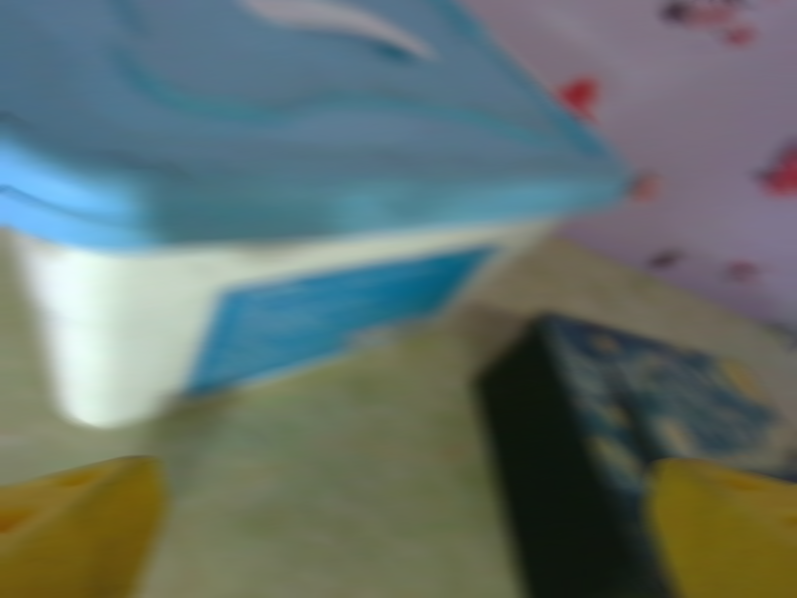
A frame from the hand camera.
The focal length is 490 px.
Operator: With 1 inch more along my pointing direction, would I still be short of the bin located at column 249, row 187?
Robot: Yes.
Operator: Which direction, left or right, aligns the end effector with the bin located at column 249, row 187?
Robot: Left.
